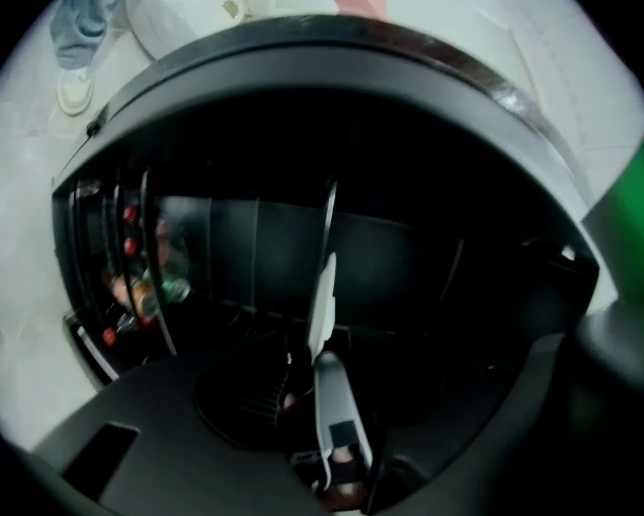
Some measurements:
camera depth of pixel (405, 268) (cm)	34.1
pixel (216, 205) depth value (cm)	32.1
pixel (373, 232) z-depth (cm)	32.5
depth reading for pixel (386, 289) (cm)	35.5
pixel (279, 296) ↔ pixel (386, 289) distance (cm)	25.4
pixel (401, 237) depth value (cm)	32.4
